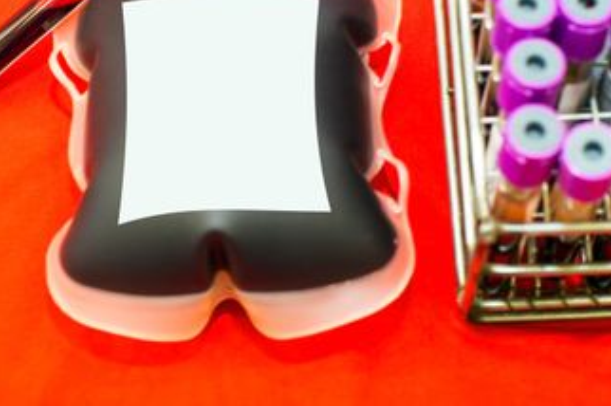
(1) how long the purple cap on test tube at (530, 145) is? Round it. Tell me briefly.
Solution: Looks like 2 centimeters.
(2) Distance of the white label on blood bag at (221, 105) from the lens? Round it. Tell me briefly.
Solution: 57 centimeters or so.
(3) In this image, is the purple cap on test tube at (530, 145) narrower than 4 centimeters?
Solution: yes
